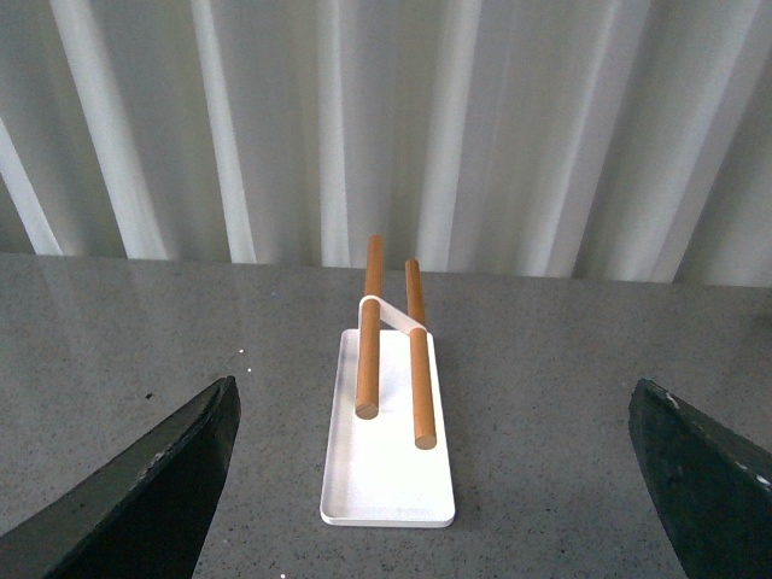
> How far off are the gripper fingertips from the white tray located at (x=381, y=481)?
32.9 centimetres
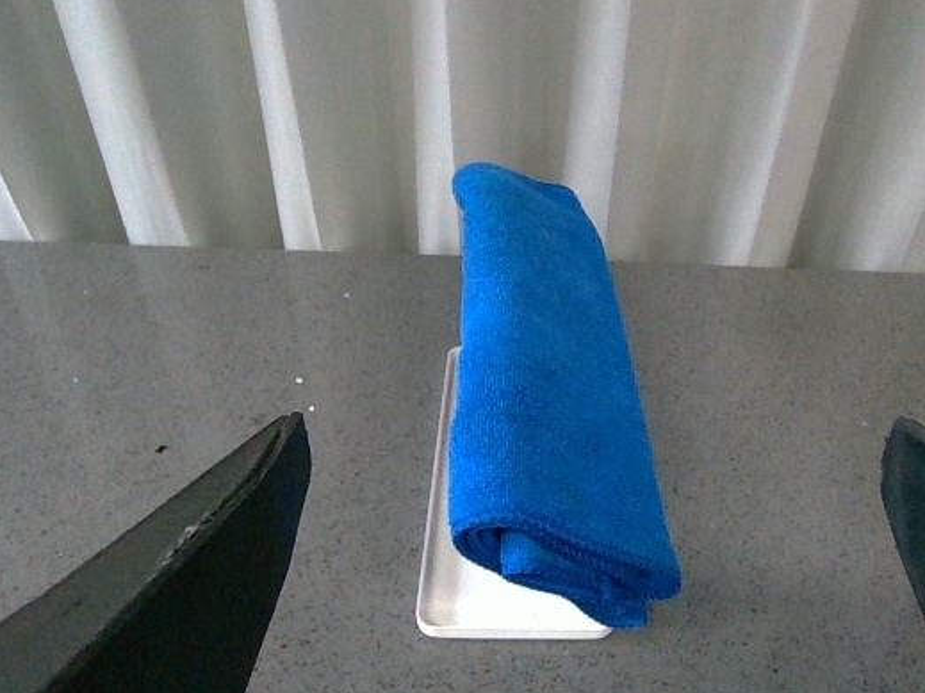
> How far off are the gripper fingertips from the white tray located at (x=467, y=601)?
32.2 centimetres
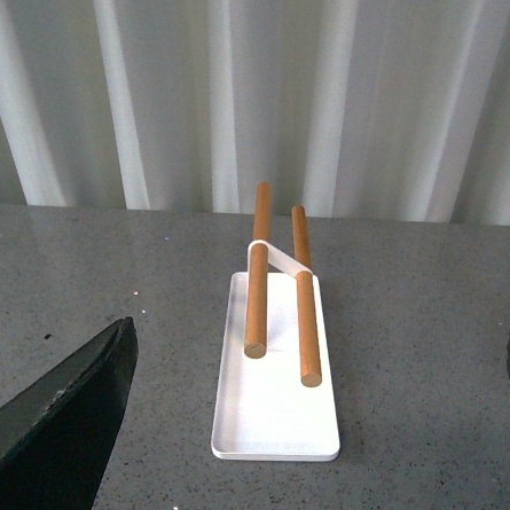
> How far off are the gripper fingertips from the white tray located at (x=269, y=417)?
32.7 centimetres
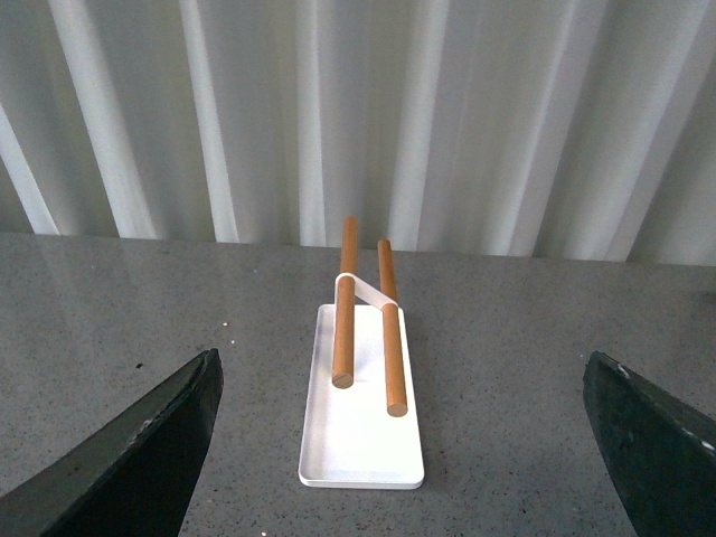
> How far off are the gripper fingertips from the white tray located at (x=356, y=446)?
32.7 centimetres
